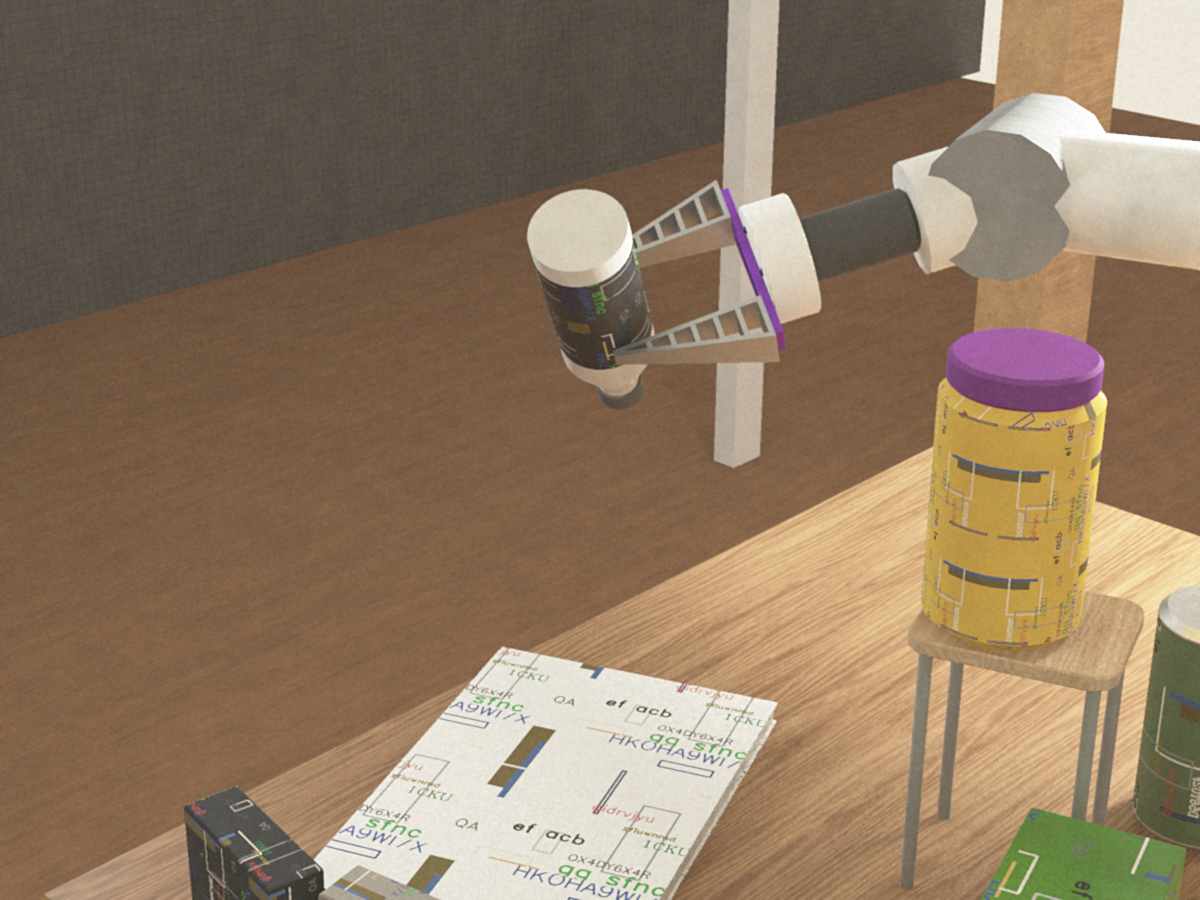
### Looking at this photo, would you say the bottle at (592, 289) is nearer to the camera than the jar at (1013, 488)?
no

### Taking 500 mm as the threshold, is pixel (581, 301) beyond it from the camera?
yes

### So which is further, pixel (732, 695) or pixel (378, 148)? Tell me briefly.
Of pixel (732, 695) and pixel (378, 148), the more remote from the camera is pixel (378, 148).

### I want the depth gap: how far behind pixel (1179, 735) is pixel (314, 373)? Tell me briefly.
From the camera, pixel (314, 373) is more distant than pixel (1179, 735) by 2857 mm.

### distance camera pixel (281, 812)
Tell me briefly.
The z-distance from the camera to pixel (281, 812) is 1046 mm.

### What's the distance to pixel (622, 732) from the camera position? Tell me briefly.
From where the picture was taken, pixel (622, 732) is about 1096 mm away.

